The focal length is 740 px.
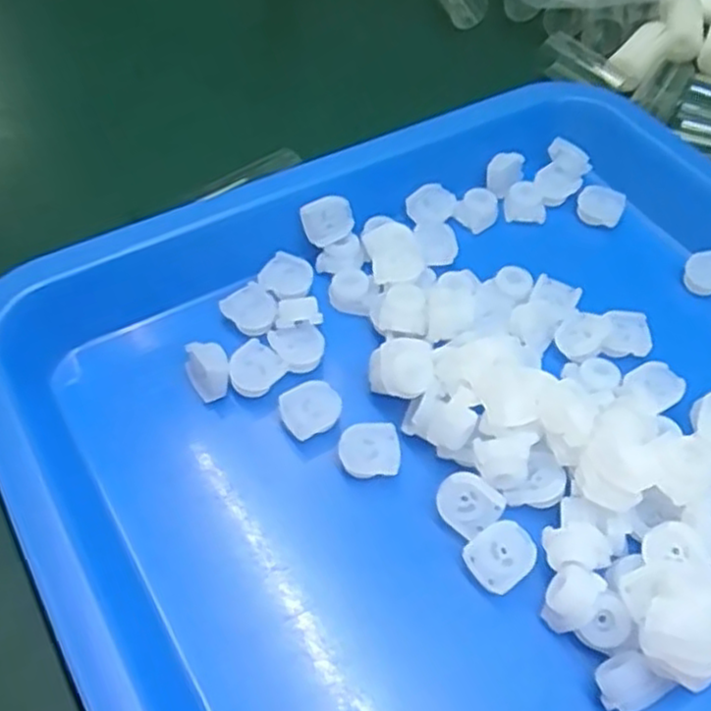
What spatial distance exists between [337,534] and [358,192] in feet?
0.448

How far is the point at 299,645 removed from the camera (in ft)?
0.657

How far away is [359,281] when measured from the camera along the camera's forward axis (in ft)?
0.891

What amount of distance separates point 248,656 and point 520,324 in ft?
0.466

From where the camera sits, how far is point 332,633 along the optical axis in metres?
0.203

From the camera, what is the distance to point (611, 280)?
29.9 cm

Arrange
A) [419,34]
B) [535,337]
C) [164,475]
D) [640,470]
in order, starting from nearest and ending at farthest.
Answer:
[640,470] < [164,475] < [535,337] < [419,34]

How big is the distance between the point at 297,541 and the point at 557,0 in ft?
1.058

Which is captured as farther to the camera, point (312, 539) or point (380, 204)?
point (380, 204)

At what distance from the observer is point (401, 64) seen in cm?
55.5

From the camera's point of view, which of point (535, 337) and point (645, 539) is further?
point (535, 337)

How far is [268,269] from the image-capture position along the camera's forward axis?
27.4 cm

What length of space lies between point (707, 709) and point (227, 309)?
185 mm

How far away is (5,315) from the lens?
0.761 feet

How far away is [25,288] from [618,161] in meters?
0.243

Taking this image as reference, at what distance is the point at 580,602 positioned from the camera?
0.198 metres

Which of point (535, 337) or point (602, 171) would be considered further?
point (602, 171)

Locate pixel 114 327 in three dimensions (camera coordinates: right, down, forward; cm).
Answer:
(-8.5, -1.0, 26.0)

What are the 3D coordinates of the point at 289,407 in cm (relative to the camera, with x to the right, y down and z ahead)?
(-2.1, 1.7, 23.7)

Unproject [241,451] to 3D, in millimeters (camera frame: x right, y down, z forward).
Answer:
(-37, 31, 236)

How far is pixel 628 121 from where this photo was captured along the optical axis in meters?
0.322

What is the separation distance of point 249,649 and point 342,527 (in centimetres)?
4.4

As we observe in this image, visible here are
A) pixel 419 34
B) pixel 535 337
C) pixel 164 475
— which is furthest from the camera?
pixel 419 34
